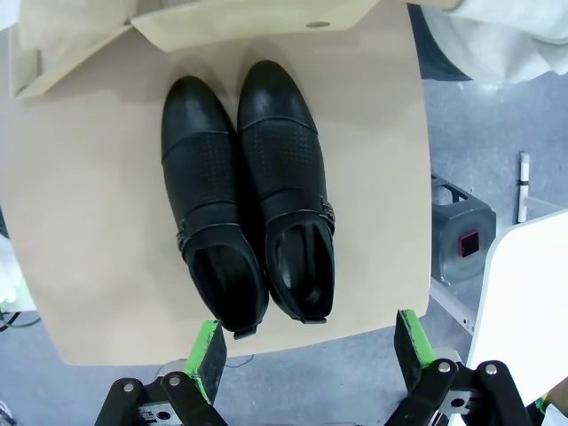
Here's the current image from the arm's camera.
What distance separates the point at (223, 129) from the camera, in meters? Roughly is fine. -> Around 0.31 m.
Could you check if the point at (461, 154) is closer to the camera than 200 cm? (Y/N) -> Y.
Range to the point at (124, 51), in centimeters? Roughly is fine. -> Approximately 31 cm.
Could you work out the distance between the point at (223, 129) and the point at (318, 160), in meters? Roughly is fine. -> Approximately 0.10 m.
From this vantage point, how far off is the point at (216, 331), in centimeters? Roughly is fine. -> I'd estimate 13 cm.
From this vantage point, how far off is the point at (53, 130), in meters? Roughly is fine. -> About 0.32 m.
